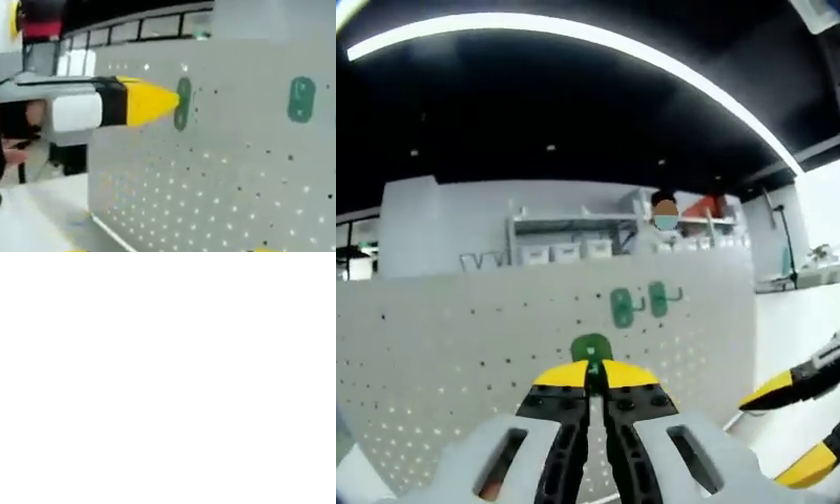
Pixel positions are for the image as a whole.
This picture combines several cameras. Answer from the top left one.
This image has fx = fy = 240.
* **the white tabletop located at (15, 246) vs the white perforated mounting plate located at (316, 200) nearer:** white perforated mounting plate
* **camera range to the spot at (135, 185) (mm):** 396
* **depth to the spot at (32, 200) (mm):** 536
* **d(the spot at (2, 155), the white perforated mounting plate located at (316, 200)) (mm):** 286
